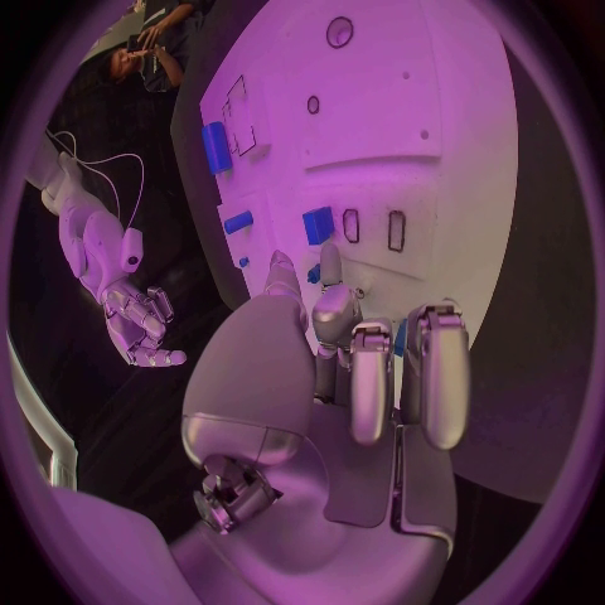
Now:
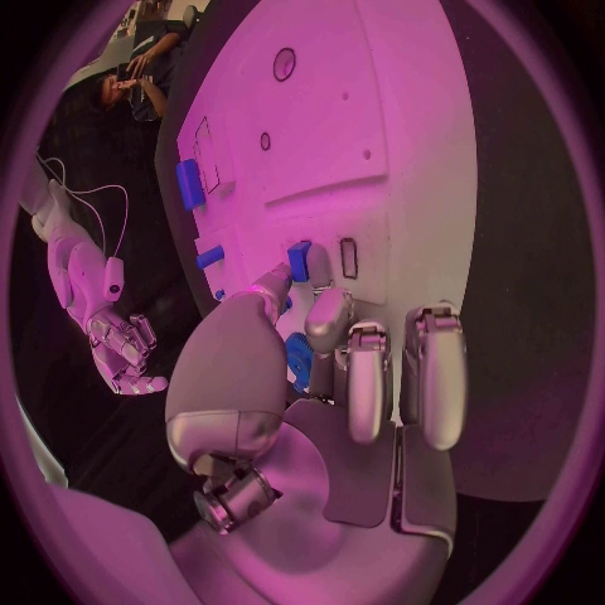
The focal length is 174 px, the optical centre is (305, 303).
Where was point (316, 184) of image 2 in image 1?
[370, 154]
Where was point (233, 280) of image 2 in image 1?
[260, 247]
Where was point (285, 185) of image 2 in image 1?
[333, 152]
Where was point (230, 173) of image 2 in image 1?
[266, 136]
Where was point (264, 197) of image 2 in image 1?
[307, 161]
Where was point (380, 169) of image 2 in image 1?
[435, 150]
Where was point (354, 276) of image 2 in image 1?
[399, 249]
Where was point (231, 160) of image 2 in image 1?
[268, 122]
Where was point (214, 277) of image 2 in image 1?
[239, 245]
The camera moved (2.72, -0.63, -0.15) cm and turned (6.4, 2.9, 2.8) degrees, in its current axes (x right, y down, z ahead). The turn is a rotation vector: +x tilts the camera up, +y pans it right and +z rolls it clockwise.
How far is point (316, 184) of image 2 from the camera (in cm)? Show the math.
Same point in image 1: (370, 154)
Lens distortion: too large to triangulate
Depth by eye ≈ 10.9 cm
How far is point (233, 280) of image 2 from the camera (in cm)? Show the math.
Same point in image 1: (260, 247)
Lens distortion: too large to triangulate
Depth by eye ≈ 24.8 cm
